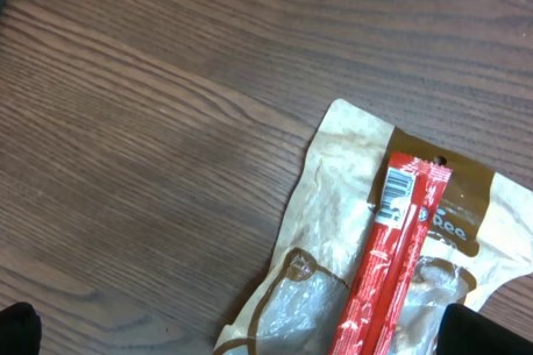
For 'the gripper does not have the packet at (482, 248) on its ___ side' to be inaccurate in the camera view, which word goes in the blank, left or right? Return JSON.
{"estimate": "right"}
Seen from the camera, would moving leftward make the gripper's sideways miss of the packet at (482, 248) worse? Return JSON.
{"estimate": "yes"}
